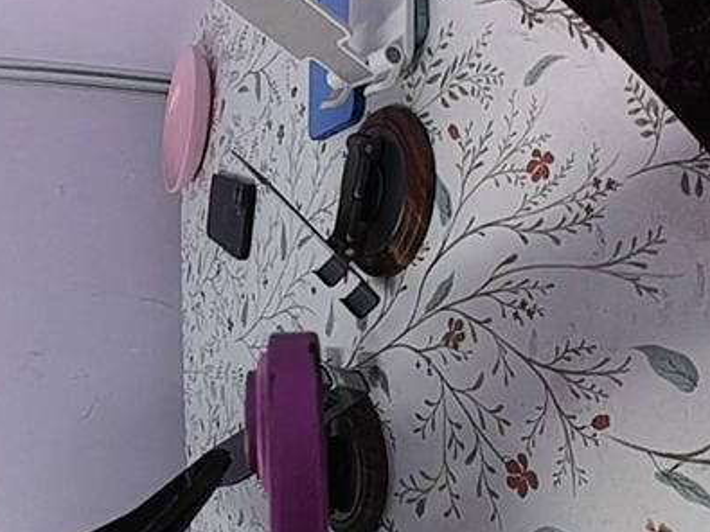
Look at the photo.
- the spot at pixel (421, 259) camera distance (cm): 31
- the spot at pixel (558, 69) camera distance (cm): 22
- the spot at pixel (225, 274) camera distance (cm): 62
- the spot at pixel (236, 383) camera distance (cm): 58
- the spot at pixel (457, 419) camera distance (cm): 27
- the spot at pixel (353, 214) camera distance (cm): 33
